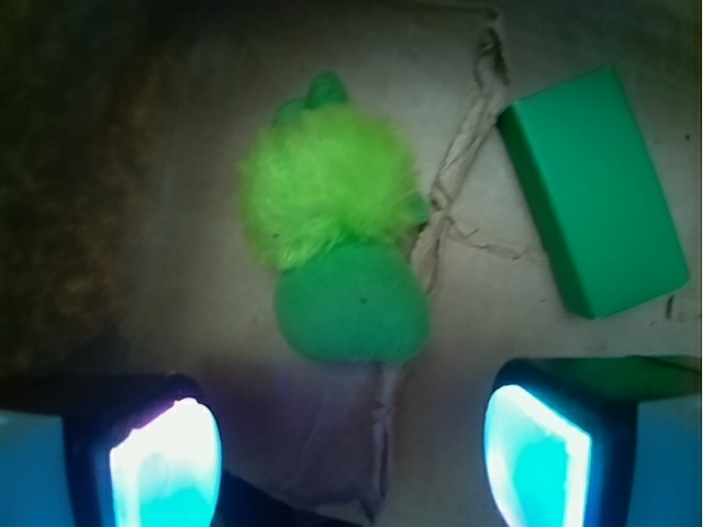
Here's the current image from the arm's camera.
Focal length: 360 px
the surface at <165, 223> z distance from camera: 5 inches
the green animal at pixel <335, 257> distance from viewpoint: 4 inches
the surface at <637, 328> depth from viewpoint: 4 inches
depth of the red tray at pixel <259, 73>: red tray not found
